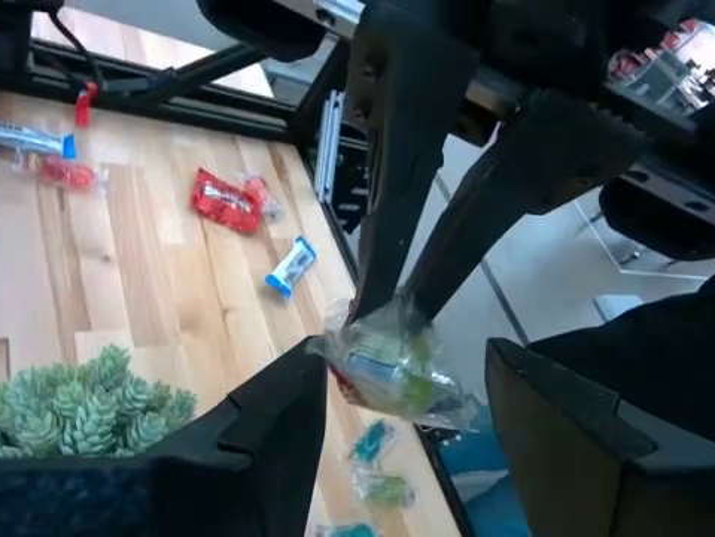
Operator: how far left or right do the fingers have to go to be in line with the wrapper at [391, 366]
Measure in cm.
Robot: left: 0.4
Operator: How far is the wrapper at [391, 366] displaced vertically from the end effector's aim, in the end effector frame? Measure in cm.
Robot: down: 0.1
